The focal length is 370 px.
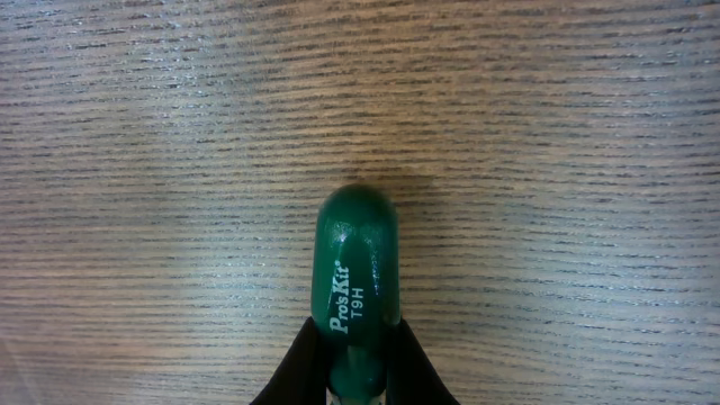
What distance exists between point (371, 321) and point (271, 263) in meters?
0.032

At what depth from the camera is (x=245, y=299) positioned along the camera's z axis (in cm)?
9.6

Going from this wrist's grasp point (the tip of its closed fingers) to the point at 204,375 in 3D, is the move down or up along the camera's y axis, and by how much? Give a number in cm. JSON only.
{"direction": "down", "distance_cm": 1.8}

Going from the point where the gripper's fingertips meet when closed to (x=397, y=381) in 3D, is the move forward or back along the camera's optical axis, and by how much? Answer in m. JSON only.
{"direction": "back", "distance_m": 0.034}

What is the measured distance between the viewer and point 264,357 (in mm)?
104

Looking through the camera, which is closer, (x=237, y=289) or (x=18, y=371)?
(x=237, y=289)

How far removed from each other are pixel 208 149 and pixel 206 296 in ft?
0.135

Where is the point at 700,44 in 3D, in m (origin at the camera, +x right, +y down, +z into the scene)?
(0.060, -0.028, 0.064)

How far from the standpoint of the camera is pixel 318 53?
2.77 inches

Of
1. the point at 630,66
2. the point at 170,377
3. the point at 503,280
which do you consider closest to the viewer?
the point at 630,66

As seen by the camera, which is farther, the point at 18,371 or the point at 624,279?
the point at 18,371

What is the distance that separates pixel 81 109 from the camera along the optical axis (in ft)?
0.262

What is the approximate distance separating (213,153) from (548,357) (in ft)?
0.319

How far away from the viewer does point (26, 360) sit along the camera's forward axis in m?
0.115

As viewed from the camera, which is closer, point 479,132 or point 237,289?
point 479,132

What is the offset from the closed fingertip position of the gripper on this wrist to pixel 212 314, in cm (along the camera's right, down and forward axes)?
(-3.9, -0.4, 0.5)

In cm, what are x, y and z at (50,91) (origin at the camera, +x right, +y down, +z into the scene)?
(-6.7, -2.4, 7.9)

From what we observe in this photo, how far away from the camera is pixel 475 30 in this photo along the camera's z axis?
0.066m

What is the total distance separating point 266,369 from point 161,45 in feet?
0.288

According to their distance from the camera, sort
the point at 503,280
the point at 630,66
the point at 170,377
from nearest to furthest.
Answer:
1. the point at 630,66
2. the point at 503,280
3. the point at 170,377

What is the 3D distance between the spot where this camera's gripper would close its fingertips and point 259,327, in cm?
2.7

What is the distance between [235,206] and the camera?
8.6 centimetres

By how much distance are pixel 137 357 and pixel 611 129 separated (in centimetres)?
13.7

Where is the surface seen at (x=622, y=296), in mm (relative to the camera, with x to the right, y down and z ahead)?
(62, 22, 85)

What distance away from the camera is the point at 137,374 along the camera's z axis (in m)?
0.113

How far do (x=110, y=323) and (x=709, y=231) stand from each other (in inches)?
5.98

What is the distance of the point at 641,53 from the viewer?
0.065m
